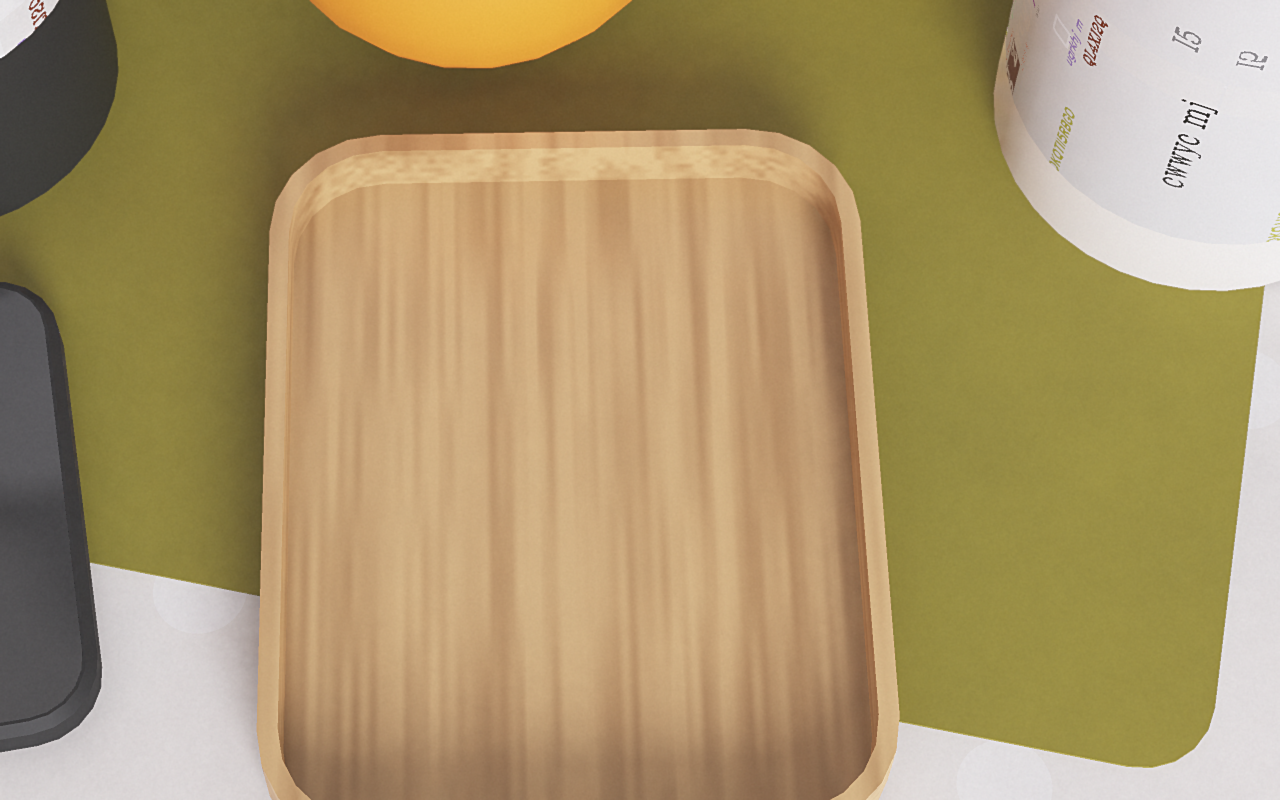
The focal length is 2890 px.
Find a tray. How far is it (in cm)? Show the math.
Location: (572, 475)
Opposite edges: (264, 464), (879, 464)
Span in pixels = 879 - 264 = 615 px
True span: about 9.3 cm
Distance from the camera = focal length * true span / span in pixels = 2890 * 9.3 / 615 = 43.7 cm
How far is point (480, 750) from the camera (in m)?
0.425
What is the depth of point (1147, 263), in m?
0.463
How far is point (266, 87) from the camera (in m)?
0.480
